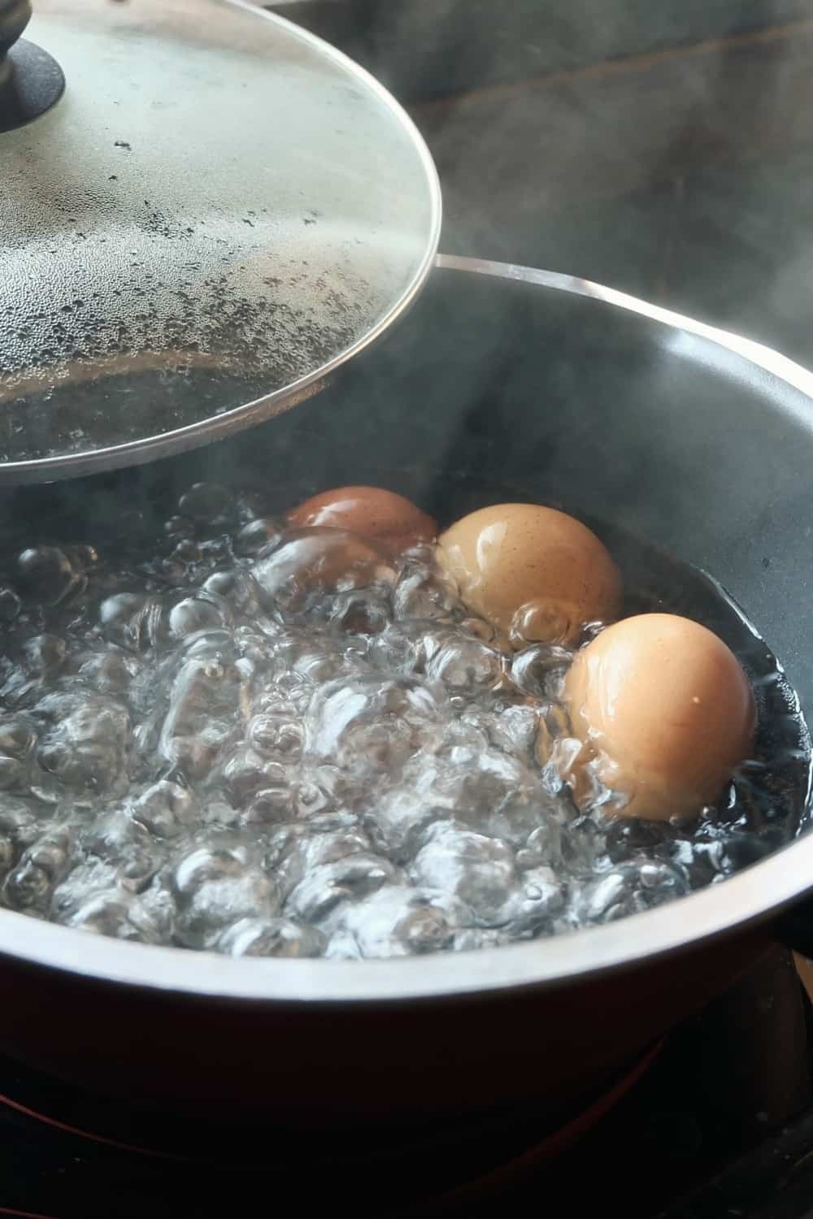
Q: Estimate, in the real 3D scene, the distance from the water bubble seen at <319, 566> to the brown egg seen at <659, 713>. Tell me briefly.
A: roughly 10.5 cm
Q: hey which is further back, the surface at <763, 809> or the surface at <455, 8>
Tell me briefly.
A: The surface at <455, 8>, by depth.
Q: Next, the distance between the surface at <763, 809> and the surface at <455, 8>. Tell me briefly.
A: Roughly 28.4 cm.
